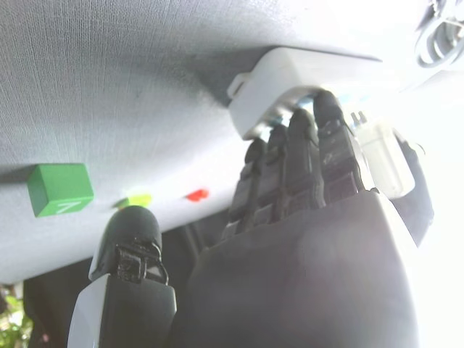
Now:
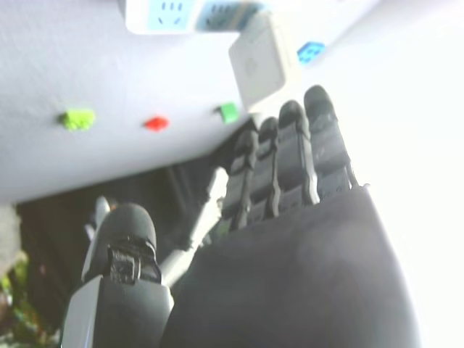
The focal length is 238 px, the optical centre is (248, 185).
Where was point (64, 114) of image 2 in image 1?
[125, 199]
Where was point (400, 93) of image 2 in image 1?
[428, 161]
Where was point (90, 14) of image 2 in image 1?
[197, 124]
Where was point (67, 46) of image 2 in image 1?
[163, 149]
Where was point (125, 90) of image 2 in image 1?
[188, 174]
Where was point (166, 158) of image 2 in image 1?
[187, 218]
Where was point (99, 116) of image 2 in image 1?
[153, 196]
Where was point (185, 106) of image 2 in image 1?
[228, 178]
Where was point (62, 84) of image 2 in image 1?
[139, 178]
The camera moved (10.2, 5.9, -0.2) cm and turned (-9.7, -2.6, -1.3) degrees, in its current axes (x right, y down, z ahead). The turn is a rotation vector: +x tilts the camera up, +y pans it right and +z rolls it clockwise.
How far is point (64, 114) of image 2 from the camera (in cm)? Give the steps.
Same point in image 1: (125, 199)
Lens distortion: small
Corrected for the turn = (125, 199) rotated by (9.7, 2.6, 1.3) degrees = (138, 156)
Shift in x = 138 - 64 = 74 px
Pixels from centre = 138 - 248 = -110 px
Depth = (focal length * move right - pixels from centre * move ahead) / shift = (238 * 10.2 - (-110) * (-0.2)) / 74 = (2427.6 - 22) / 74 = 2405.6 / 74 = 32.5 cm
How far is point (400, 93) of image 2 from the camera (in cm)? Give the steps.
Same point in image 1: (428, 161)
Lens distortion: small
Corrected for the turn = (428, 161) rotated by (9.7, 2.6, 1.3) degrees = (453, 122)
Shift in x = 453 - 400 = 53 px
Pixels from centre = 453 - 248 = 205 px
Depth = (focal length * move right - pixels from centre * move ahead) / shift = (238 * 10.2 - 205 * (-0.2)) / 53 = (2427.6 - (-41)) / 53 = 2468.6 / 53 = 46.6 cm
